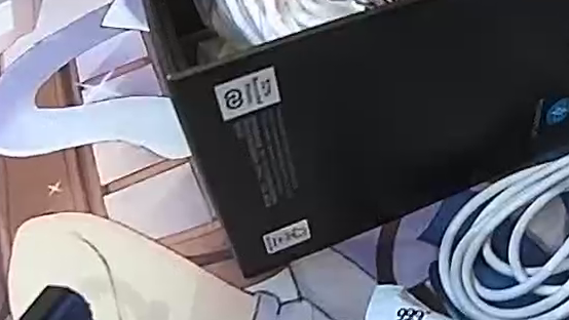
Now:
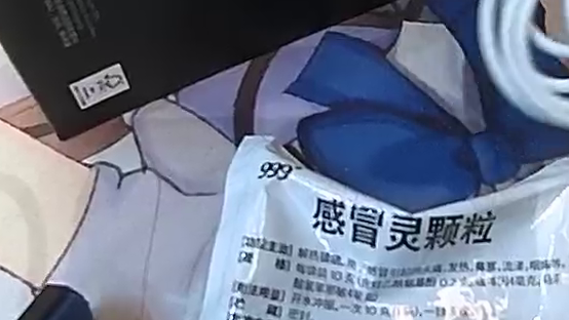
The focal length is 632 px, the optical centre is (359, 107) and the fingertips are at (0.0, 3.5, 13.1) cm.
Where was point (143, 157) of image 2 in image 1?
[298, 289]
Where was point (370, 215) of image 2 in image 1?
out of view
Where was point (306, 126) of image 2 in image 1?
[436, 269]
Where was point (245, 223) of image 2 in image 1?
out of view
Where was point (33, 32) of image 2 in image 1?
[239, 193]
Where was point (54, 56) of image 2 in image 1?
[255, 213]
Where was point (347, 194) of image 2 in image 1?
out of view
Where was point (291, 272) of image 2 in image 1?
out of view
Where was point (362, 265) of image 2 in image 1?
out of view
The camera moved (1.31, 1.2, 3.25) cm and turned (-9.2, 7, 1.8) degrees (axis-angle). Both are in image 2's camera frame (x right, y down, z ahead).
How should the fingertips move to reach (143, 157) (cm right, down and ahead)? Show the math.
Match in image 1: (298, 289)
Lens distortion: too large to triangulate
Depth: about 13.8 cm
Right of the camera: about -4.9 cm
Down from the camera: about 1.1 cm
Offset = (right, down, depth) - fingertips = (-4.9, 1.1, 13.8) - (0.0, 3.5, 13.1) = (-4.9, -2.4, 0.7) cm
Between the fingers? no
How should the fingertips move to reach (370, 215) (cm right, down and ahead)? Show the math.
Match in image 1: out of view, so can't triangulate
Depth: about 11.7 cm
Right of the camera = (x - centre x) * depth / focal length = (370 - 359) * 11.7 / 632 = 0.2 cm
Down from the camera = (y - centre y) * depth / focal length = (215 - 107) * 11.7 / 632 = 2.0 cm
Offset = (right, down, depth) - fingertips = (0.2, 2.0, 11.7) - (0.0, 3.5, 13.1) = (0.2, -1.5, -1.4) cm
Between the fingers? maybe
